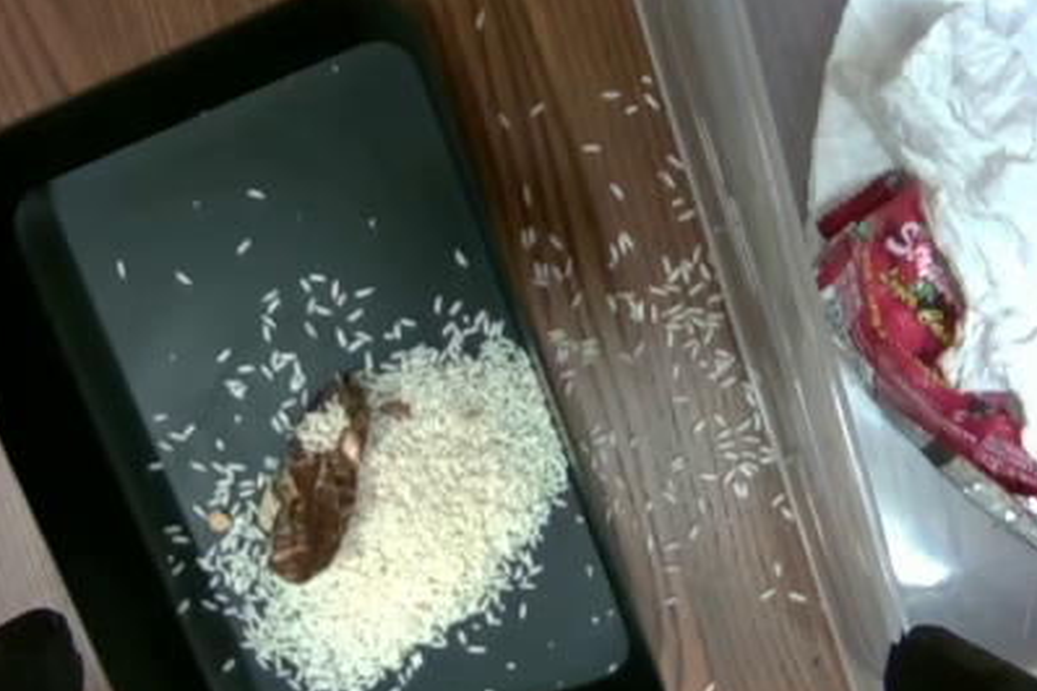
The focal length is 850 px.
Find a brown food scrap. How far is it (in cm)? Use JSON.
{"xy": [319, 473], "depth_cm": 29.6}
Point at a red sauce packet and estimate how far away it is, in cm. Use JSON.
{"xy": [887, 288], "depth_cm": 26.3}
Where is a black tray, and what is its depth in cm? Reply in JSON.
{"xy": [290, 110], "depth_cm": 29.6}
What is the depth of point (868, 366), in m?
0.257
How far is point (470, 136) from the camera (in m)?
0.294
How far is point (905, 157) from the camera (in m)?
0.248
